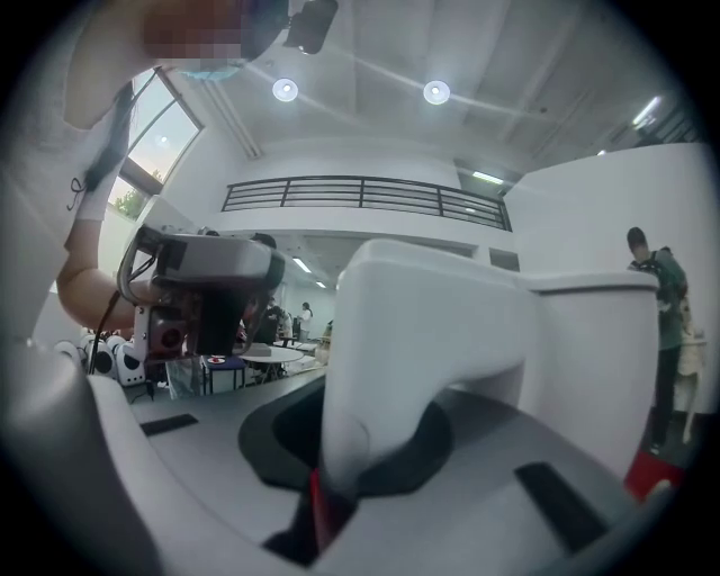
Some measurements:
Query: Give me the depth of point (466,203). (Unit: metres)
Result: About 2.724 m.
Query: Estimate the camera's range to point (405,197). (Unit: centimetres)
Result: About 274.6 cm.
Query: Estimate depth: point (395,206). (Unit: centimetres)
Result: About 273.6 cm.
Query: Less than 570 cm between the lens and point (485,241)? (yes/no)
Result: Yes.
